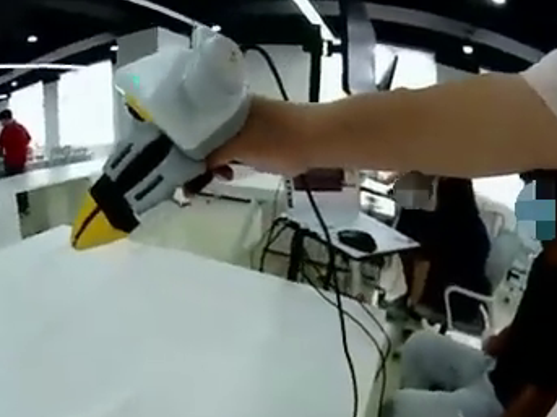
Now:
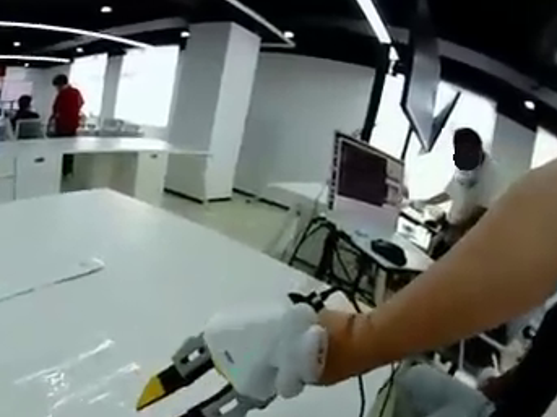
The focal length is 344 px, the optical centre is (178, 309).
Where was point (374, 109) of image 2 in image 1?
[315, 93]
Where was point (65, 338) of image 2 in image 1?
[57, 399]
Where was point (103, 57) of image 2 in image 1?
[38, 86]
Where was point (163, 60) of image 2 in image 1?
[97, 78]
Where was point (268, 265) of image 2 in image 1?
[241, 277]
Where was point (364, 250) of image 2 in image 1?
[332, 243]
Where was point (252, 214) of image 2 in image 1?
[214, 215]
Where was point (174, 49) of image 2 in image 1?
[106, 65]
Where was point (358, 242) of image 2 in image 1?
[324, 236]
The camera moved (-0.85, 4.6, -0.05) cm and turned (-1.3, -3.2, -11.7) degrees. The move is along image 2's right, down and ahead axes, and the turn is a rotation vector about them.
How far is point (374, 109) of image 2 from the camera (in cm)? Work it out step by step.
Match in image 1: (315, 93)
Lens distortion: too large to triangulate
Depth by eye ≈ 75.7 cm
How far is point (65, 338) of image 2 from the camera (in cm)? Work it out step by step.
Match in image 1: (57, 399)
Lens distortion: too large to triangulate
Depth by eye ≈ 50.5 cm
